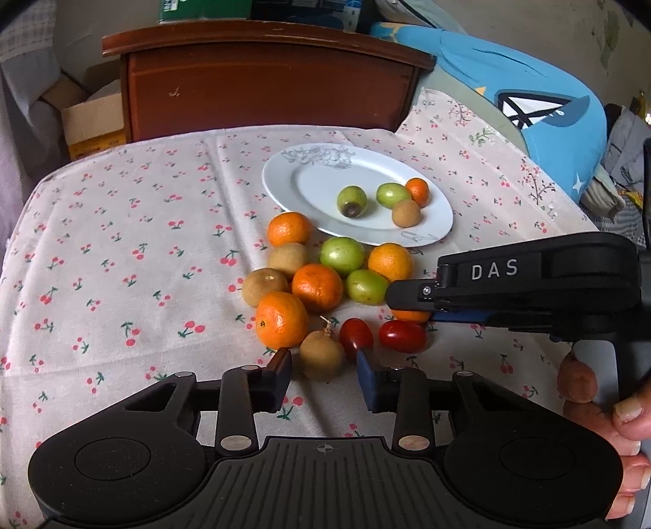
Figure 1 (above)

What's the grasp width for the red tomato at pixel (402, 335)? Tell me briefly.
Around 19 mm across.
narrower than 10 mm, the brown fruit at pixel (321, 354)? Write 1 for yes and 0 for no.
0
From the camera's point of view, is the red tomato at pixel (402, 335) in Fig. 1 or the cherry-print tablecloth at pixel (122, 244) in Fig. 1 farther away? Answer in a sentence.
It would be the cherry-print tablecloth.
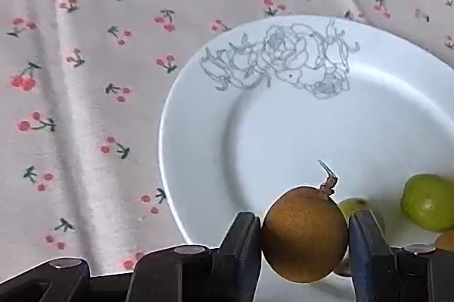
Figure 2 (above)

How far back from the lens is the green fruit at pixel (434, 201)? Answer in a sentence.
I'd estimate 256 mm.
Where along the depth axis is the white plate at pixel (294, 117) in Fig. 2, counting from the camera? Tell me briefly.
Somewhere near 291 mm.
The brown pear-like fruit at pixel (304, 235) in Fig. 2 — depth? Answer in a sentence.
I'd say 141 mm.
